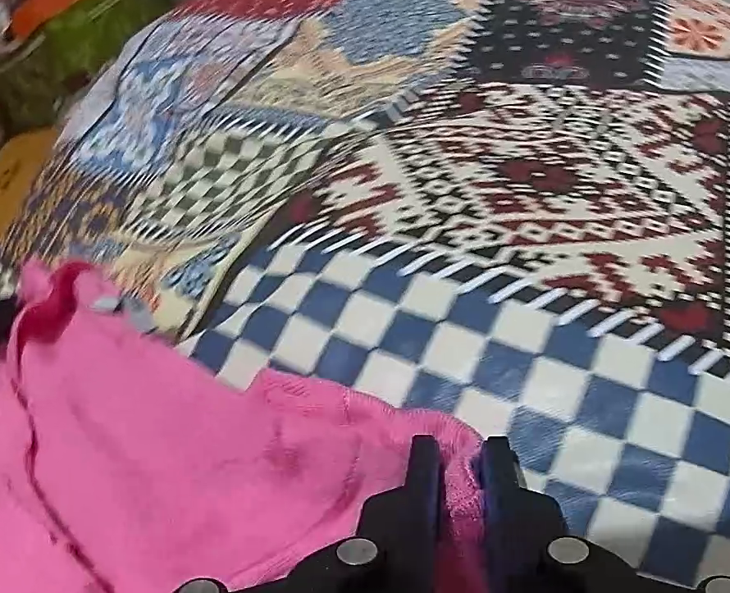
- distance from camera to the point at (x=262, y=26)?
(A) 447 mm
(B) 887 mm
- (A)
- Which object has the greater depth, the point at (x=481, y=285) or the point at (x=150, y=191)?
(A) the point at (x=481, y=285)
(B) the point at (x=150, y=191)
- (B)
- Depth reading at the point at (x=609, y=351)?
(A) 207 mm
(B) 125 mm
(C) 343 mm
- (B)
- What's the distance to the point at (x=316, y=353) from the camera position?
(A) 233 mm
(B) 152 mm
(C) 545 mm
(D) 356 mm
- (B)
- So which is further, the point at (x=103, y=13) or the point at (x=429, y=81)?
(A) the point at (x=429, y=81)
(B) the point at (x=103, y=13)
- (B)
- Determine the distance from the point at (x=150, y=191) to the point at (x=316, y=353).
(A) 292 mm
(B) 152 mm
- (A)
